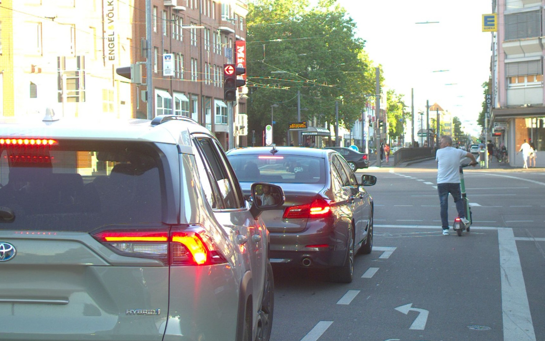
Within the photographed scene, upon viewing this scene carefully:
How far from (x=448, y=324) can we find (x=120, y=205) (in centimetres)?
540

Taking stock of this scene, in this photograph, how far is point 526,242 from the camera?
16.9 meters

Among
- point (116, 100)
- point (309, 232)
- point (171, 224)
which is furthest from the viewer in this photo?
point (116, 100)

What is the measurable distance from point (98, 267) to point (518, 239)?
14053mm

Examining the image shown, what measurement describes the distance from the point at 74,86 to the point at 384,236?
53.4 metres

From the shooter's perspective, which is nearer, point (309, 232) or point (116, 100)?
point (309, 232)

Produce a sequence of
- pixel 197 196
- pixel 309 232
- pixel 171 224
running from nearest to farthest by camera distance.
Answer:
pixel 171 224 < pixel 197 196 < pixel 309 232

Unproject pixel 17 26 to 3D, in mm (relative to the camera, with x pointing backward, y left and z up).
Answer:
(-69640, 16313, 9113)

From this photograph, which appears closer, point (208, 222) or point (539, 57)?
point (208, 222)

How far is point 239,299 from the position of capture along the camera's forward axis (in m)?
4.59

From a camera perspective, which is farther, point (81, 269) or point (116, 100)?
point (116, 100)

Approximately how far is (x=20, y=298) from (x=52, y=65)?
6825 cm

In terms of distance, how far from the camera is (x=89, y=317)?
427 cm

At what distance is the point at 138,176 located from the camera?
15.0 feet

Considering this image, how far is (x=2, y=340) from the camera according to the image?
13.9 ft

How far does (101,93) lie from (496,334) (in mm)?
66117

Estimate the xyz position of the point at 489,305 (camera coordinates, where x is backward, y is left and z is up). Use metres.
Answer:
(-10.69, -2.12, -1.31)

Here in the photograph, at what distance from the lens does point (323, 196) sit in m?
11.1

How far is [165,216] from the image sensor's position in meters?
4.43

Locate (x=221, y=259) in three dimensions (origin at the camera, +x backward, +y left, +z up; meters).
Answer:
(-4.56, 0.21, -0.37)

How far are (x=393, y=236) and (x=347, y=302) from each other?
7.11m

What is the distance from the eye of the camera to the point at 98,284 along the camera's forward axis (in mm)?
4246

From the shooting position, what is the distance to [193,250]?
4395mm
